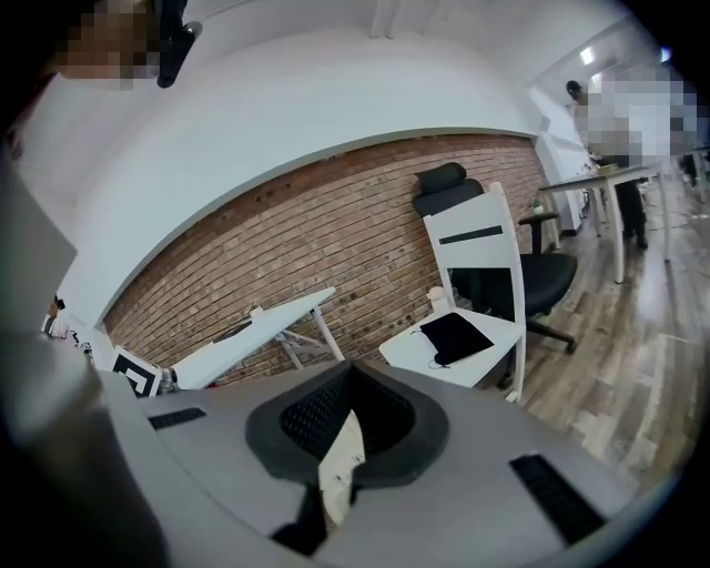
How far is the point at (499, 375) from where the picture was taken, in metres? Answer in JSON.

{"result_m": 0.607}

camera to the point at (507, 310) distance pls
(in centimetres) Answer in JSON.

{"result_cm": 50.5}

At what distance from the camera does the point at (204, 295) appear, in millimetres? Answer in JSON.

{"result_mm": 830}

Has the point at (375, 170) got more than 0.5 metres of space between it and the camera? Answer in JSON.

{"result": true}

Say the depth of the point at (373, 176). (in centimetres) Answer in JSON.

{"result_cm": 92.9}

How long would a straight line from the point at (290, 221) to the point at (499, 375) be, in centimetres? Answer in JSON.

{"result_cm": 137.6}

